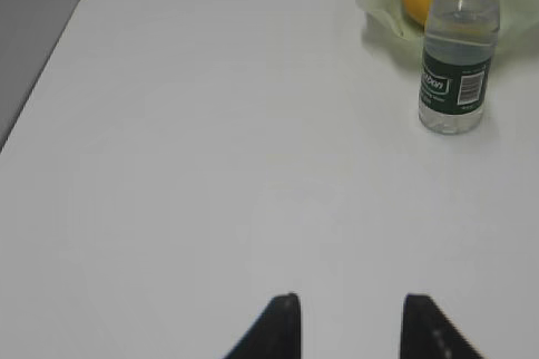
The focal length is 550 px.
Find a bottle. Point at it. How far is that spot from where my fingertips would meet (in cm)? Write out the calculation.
Where the fingertips would meet: pixel (349, 350), depth ≈ 12.0 cm
Bottle: pixel (464, 17), depth ≈ 41.6 cm
Ahead = object depth - fingertip depth = 41.6 - 12.0 = 29.6 cm
Right of the fingertips ≈ 9.4 cm
Down from the fingertips ≈ -16.5 cm
Total distance = √(ahead² + right² + down²) = √(29.6² + 9.4² + (-16.5)²) = 35.2 cm
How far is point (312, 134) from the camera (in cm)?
50.4
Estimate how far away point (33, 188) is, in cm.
47.0
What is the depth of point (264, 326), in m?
0.101
